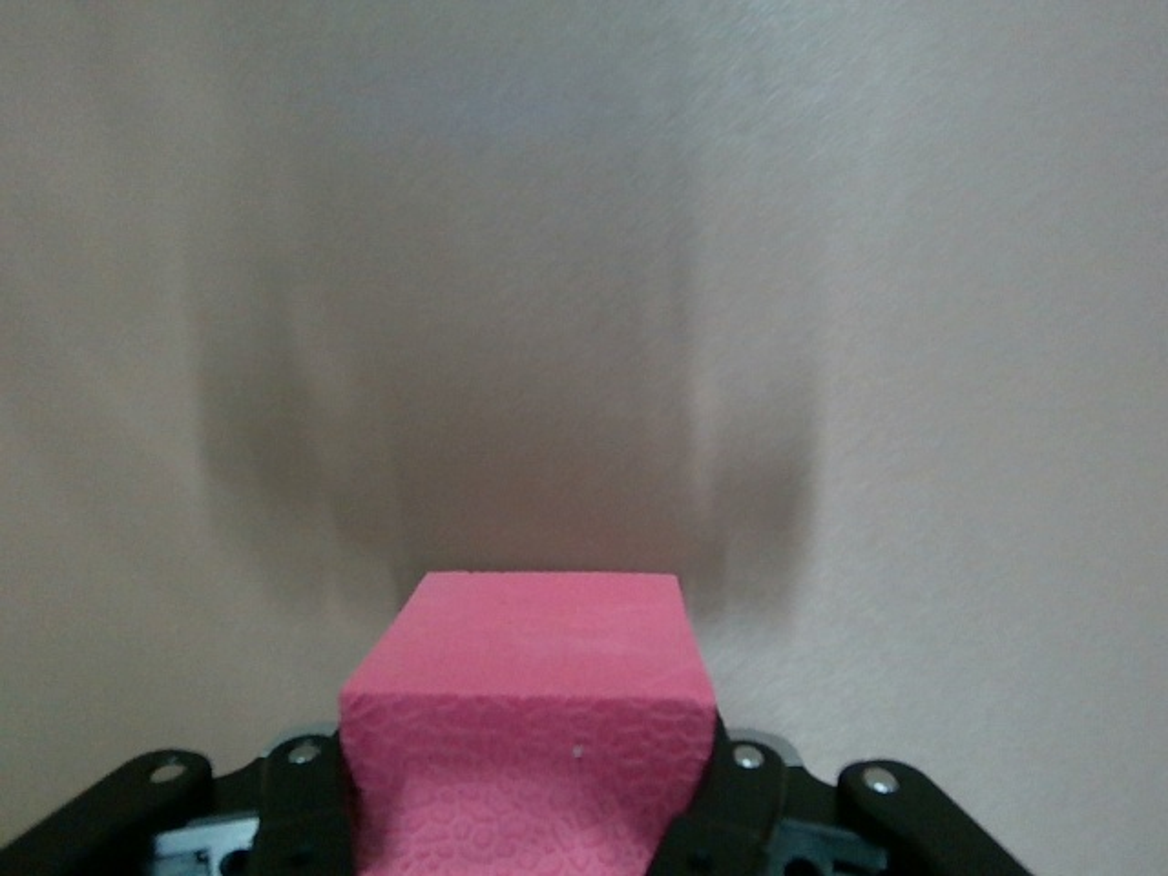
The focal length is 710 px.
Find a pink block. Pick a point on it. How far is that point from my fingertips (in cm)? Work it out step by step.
Where the fingertips would meet: at (545, 713), depth ≈ 16.4 cm
Pink block: at (530, 716), depth ≈ 11.1 cm
Ahead = object depth − fingertip depth = 11.1 − 16.4 = -5.3 cm
Right of the fingertips ≈ 0.1 cm
Down from the fingertips ≈ -2.0 cm
Distance = √(ahead² + right² + down²) = √((-5.3)² + 0.1² + (-2.0)²) = 5.7 cm
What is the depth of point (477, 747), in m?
0.11
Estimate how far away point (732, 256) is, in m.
0.15
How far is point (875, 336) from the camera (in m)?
0.15
